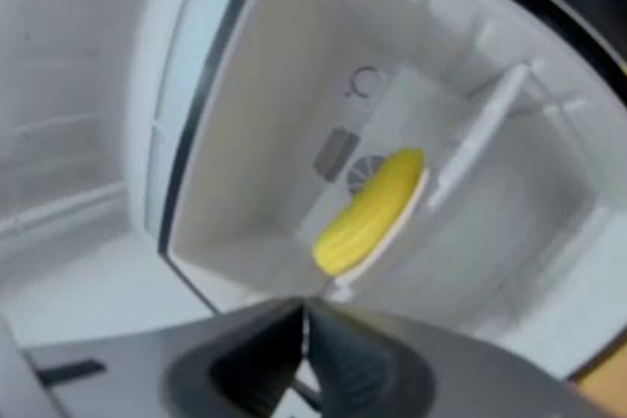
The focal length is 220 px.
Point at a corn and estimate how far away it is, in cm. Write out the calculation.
Pixel: (371, 210)
Opposite edges: (323, 270), (423, 154)
Span in pixels = √((423 − 323)² + (270 − 154)²) = 153 px
Real span ≈ 14.4 cm
Depth = focal length × real span ÷ span in pixels = 220 × 14.4 ÷ 153 = 20.7 cm
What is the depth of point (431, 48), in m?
0.17
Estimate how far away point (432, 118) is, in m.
0.27
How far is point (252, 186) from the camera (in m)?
0.31
